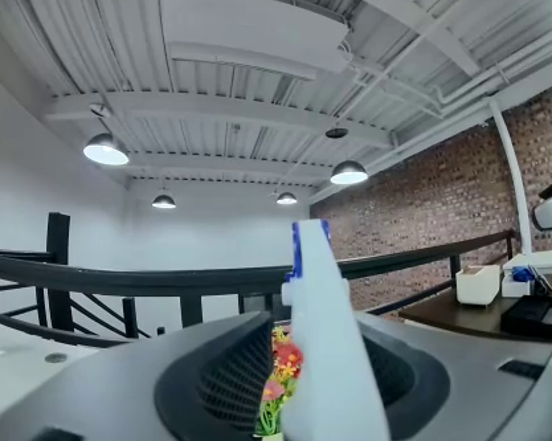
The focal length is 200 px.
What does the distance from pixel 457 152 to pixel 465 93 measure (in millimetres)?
880

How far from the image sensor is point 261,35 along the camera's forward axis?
53.00 inches

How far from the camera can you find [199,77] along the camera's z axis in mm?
2143

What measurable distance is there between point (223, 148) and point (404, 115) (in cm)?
356.9

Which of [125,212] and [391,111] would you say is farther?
[125,212]

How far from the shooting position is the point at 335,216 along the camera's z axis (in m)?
5.035

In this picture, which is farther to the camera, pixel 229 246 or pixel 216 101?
pixel 229 246

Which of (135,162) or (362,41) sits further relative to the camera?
(135,162)

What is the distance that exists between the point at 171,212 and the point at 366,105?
17.177 feet

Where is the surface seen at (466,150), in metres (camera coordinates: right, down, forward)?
(2.703, -1.008, 2.017)

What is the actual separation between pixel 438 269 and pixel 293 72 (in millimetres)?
3453

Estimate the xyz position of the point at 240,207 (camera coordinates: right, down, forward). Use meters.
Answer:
(-1.053, -0.386, 5.859)

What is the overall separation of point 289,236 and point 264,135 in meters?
3.441

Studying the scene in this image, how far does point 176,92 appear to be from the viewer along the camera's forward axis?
2335mm

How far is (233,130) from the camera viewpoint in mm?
3355

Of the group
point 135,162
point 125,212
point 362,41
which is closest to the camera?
point 362,41

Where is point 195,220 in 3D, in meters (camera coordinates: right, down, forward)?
(-2.241, 0.006, 5.427)

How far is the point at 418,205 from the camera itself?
284.8cm

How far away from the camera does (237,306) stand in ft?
18.270

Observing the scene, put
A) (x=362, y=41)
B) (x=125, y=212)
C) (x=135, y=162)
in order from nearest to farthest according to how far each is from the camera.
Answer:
1. (x=362, y=41)
2. (x=135, y=162)
3. (x=125, y=212)

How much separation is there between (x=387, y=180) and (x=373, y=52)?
2.395m

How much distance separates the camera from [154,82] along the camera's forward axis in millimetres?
2110

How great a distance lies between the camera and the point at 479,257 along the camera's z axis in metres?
1.931
